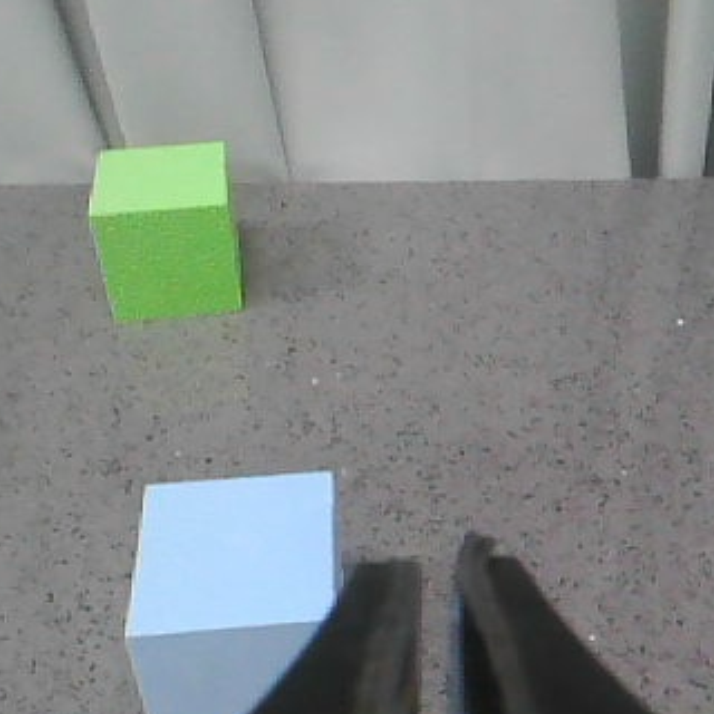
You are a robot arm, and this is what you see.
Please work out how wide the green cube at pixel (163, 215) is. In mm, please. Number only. 63
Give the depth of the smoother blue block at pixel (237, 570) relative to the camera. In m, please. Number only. 0.324
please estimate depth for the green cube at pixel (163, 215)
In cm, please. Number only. 49.2
